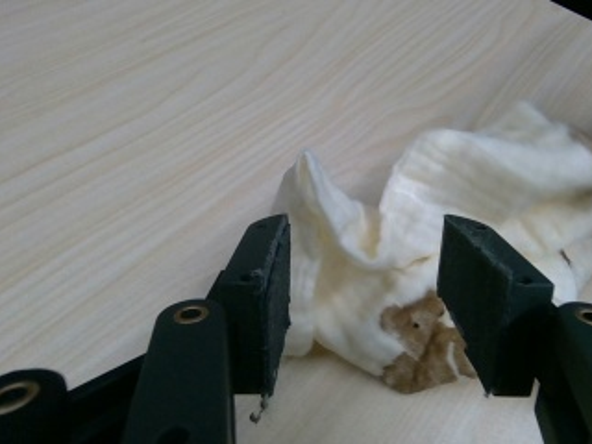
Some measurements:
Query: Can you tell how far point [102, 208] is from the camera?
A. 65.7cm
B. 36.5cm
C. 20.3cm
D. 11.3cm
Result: C. 20.3cm
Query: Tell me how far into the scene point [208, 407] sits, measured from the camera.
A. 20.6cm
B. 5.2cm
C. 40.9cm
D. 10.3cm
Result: B. 5.2cm
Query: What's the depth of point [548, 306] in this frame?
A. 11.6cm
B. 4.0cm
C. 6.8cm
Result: C. 6.8cm
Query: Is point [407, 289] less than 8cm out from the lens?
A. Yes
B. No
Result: B. No
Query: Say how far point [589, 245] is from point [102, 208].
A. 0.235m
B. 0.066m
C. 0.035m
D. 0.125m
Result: A. 0.235m
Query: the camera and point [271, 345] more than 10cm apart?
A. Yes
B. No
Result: B. No
